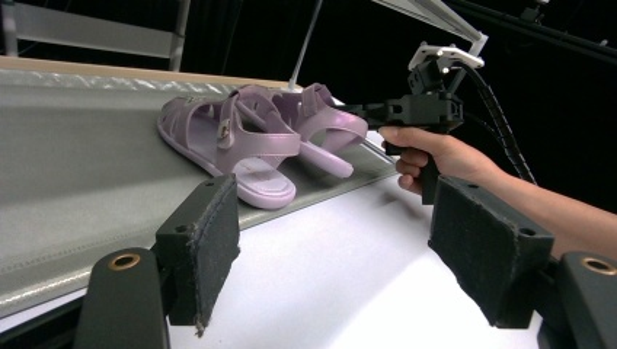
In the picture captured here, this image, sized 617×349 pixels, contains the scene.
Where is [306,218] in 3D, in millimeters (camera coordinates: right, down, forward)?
(-1, 40, 279)

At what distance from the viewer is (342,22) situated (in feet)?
4.741

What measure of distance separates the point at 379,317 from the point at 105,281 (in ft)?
0.629

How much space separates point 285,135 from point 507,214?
185mm

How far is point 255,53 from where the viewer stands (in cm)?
173.9

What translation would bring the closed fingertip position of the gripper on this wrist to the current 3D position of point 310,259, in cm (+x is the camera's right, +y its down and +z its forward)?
(-0.8, 5.8, 12.5)

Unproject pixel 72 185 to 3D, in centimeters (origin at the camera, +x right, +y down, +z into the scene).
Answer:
(-16.1, 0.8, 21.4)

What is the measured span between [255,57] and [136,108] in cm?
153.0

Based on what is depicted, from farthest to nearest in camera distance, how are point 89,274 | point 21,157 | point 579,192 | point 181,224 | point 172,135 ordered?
1. point 579,192
2. point 172,135
3. point 21,157
4. point 89,274
5. point 181,224

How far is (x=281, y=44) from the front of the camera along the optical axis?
1.638m

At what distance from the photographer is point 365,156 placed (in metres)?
0.452

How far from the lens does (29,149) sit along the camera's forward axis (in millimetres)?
228

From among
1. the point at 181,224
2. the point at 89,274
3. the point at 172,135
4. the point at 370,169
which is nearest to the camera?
the point at 181,224

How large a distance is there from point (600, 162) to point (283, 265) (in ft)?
4.289

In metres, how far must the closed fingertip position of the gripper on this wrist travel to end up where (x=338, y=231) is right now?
0.173

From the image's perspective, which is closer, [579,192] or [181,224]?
[181,224]

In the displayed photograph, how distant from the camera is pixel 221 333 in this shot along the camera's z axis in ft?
0.544

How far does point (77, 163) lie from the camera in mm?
234

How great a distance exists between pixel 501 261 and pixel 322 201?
24.2 cm

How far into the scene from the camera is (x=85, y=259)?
17.1 cm

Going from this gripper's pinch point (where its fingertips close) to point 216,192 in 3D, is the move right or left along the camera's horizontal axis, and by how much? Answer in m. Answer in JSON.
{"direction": "left", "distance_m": 0.037}

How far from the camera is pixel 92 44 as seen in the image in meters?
1.579

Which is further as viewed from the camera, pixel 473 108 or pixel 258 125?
pixel 473 108

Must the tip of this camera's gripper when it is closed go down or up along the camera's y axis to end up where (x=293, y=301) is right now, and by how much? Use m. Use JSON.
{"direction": "down", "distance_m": 0.074}

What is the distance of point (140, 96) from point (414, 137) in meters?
0.307

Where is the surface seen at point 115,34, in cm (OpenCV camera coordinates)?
(-99.4, -72.8, 162.4)

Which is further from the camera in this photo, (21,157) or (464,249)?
(21,157)
